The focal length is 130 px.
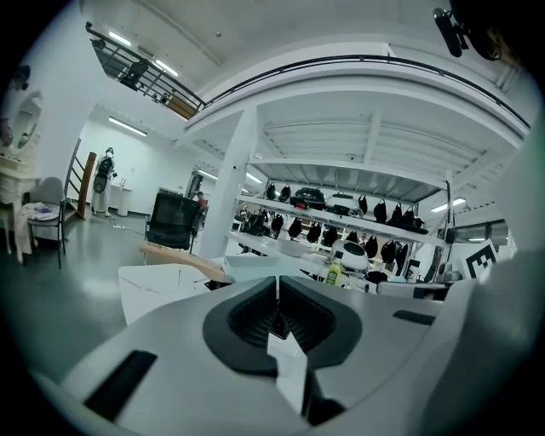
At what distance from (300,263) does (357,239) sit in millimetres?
786

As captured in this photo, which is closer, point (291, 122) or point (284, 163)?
point (284, 163)

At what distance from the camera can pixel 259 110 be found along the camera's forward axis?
147.3 centimetres

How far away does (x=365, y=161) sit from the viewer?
2006 mm

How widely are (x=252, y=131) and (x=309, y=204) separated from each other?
1235 millimetres

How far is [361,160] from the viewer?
7.484ft

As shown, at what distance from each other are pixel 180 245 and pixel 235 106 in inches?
85.84

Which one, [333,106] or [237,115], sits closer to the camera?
[333,106]

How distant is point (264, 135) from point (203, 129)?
1285 millimetres

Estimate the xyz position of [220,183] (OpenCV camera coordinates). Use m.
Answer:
(-0.613, -0.376, 1.396)

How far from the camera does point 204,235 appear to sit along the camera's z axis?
1.39m

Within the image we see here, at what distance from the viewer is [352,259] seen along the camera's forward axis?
2.720 feet

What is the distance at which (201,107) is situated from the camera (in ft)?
9.40

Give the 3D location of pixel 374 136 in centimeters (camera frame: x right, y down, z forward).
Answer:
(144.8, -115.3, 140.8)

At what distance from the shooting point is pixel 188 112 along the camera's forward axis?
2.60 m

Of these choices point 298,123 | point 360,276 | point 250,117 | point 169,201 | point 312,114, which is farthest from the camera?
point 298,123

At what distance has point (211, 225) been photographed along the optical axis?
1353 millimetres
